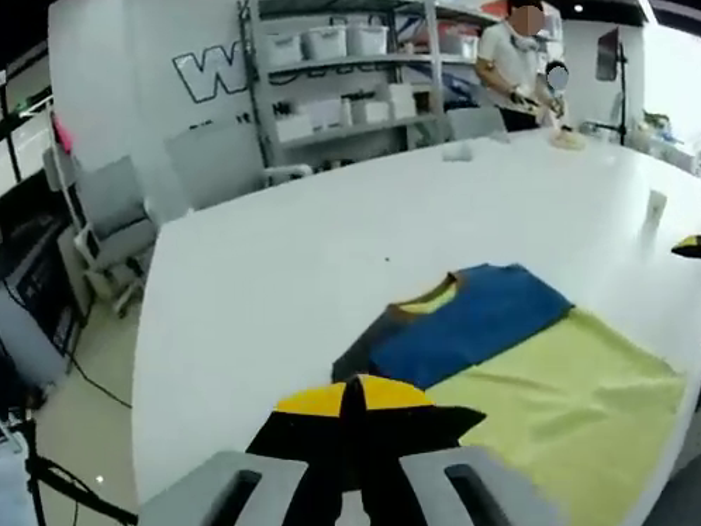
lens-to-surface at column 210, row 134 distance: 126 centimeters
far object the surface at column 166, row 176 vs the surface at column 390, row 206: the surface at column 166, row 176
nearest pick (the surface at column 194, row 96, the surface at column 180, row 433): the surface at column 180, row 433
